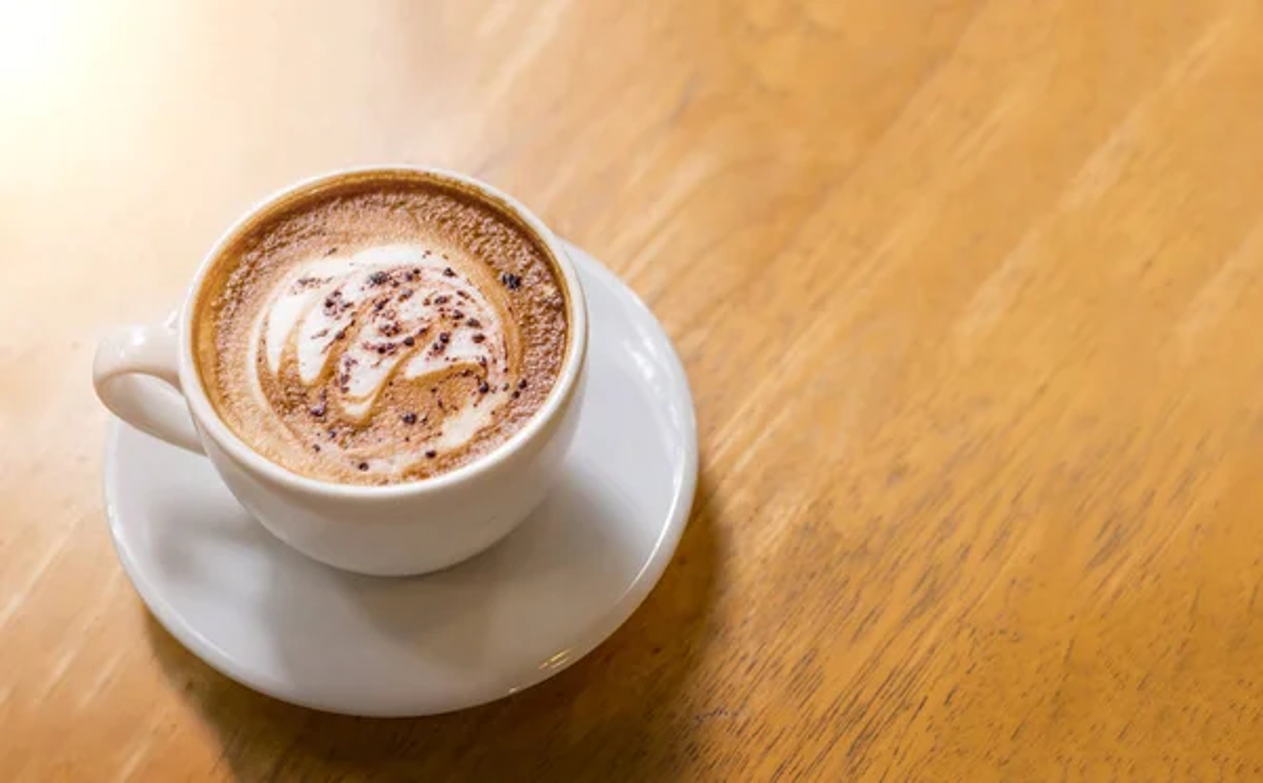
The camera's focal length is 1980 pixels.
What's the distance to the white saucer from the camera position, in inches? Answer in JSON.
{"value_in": 19.4}
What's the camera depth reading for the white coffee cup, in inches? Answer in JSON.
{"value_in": 18.0}
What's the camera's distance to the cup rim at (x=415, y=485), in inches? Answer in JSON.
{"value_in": 18.1}
